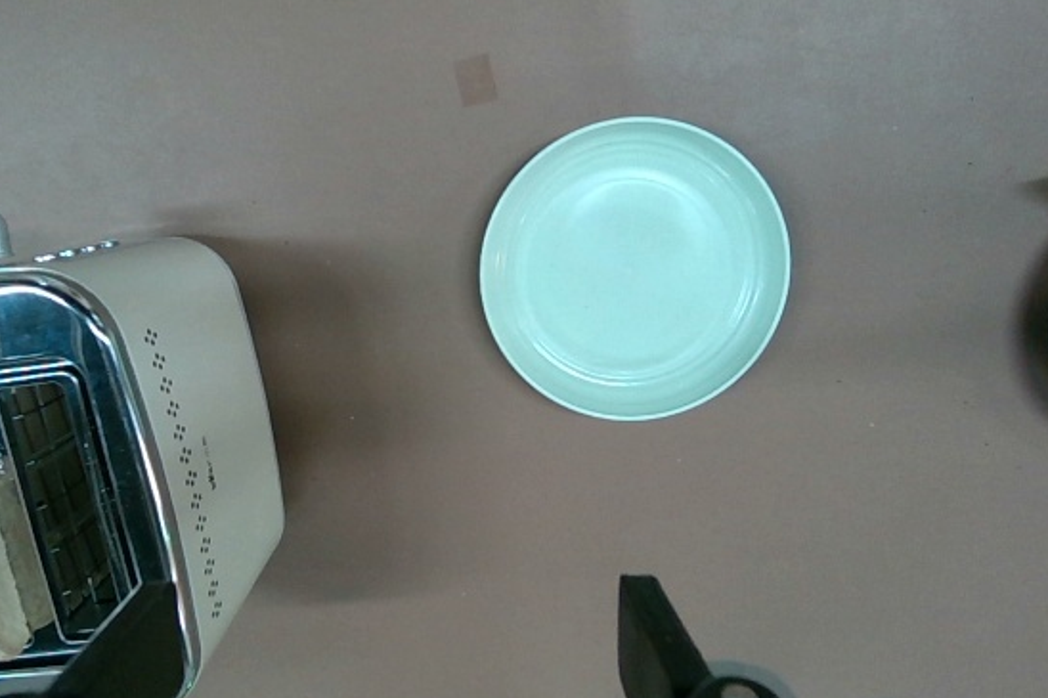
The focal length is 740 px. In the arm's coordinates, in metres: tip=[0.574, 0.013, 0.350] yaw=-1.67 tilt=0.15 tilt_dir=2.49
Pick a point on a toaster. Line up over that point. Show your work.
Toaster: pixel (197, 438)
Spot straight below the gripper: (478, 290)
Error right in the picture ≈ -0.149 m
Error up in the picture ≈ -0.057 m
Picture right, in the arm's axes = (cos(yaw), sin(yaw)) = (cos(-1.67), sin(-1.67)) = (-0.099, -0.995)
Picture up, in the arm's axes = (-sin(yaw), cos(yaw)) = (0.995, -0.099)
Move = error right * picture right + error up * picture up = -0.149 * (-0.099, -0.995) + (-0.057) * (0.995, -0.099) = (-0.042, 0.154) m
New position = tip + move = (0.574, 0.013) + (-0.042, 0.154) = (0.532, 0.167) m
Length of the move = sqrt((-0.042)^2 + 0.154^2) = 0.160 m
Already lined up (within 0.02 m)? 0.160 >= 0.02, so no
